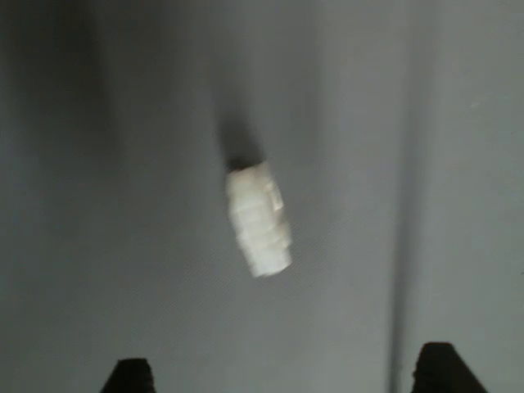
Operator: camera to the white terminal distance pls
Round it.
Robot: Approx. 15 cm
Operator: Measure the white terminal for me, longest side. Round it.
Robot: Approx. 3 cm
